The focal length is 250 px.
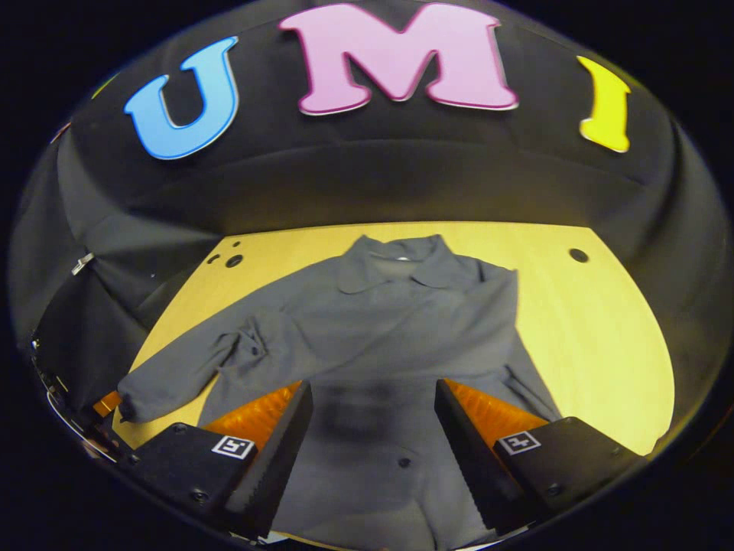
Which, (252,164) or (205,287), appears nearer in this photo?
(252,164)

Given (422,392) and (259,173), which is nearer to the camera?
(422,392)

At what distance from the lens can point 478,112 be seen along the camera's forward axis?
0.300 meters

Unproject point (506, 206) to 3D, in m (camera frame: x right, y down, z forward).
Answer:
(0.331, -0.189, 0.495)

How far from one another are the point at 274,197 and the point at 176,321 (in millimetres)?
413

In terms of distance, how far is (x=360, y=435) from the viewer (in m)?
0.231

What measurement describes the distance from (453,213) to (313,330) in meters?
0.432

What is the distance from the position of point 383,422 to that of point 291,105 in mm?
550

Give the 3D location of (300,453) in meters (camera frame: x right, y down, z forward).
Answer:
(-0.081, 0.244, 0.215)

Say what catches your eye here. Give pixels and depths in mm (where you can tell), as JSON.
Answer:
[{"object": "grey shirt", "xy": [403, 329], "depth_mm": 349}, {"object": "yellow table", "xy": [602, 337]}]

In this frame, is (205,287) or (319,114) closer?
(319,114)

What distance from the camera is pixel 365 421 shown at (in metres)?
0.246

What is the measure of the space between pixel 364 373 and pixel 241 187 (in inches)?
19.70

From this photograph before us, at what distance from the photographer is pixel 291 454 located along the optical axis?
81 millimetres

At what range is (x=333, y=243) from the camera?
57.0cm

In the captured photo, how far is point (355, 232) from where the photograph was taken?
595 mm

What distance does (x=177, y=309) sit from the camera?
48.1 centimetres

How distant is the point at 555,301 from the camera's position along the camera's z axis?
1.127ft
